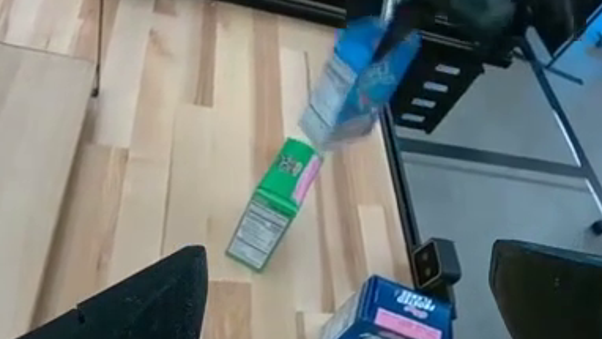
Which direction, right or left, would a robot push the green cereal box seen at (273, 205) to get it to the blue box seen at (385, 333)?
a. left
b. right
b.
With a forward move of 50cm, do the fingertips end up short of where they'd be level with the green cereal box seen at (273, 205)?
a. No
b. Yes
a.
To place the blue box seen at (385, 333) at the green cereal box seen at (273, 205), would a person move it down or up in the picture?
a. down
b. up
b.
